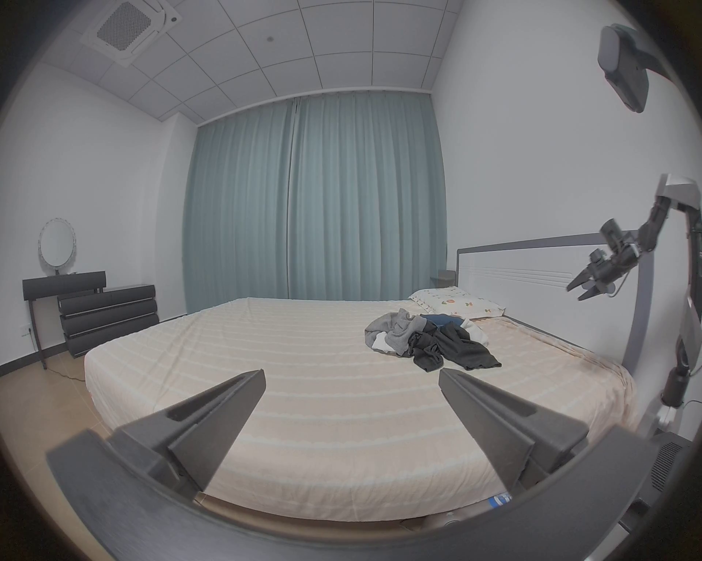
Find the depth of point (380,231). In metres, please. 1.90 m
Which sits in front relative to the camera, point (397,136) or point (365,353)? Point (365,353)
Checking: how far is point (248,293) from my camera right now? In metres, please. 2.06 m
